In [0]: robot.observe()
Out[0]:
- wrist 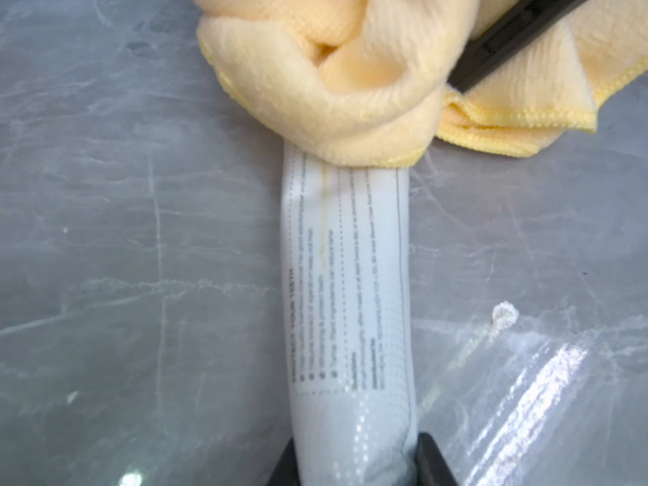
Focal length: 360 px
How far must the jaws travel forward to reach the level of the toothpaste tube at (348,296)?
The toothpaste tube at (348,296) is 14 millimeters ahead.

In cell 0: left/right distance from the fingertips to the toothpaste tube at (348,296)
4 millimeters left to line up with the toothpaste tube at (348,296).

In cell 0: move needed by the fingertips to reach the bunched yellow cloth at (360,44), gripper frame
Move 1 millimeter left, 90 millimeters up and 34 millimeters forward.

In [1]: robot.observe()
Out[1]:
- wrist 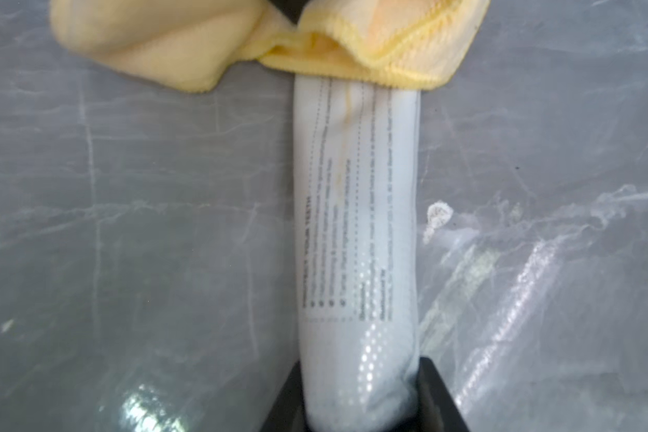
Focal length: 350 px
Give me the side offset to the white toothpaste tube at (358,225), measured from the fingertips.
Just about 2 millimeters left.

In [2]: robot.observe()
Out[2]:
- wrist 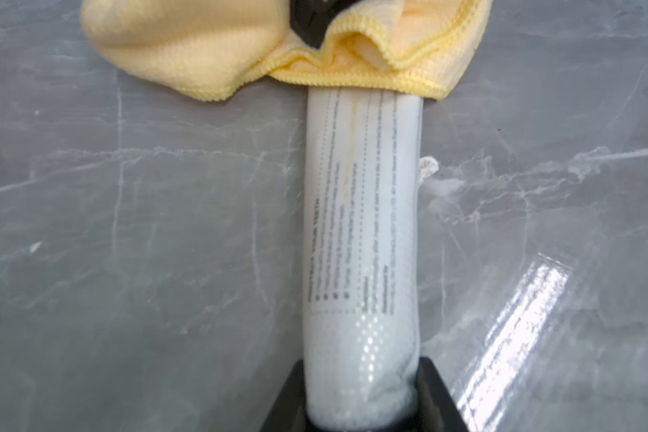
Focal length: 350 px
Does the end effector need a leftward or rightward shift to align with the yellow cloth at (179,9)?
Going by the photo, left.

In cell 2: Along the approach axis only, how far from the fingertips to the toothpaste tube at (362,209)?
It's 19 millimeters.

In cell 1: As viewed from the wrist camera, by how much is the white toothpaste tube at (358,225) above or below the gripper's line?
Target offset 37 millimeters up.

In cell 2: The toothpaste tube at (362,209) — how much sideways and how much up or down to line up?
1 millimeter left and 39 millimeters up to line up with the toothpaste tube at (362,209).

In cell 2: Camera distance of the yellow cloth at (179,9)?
Maybe 96 millimeters.

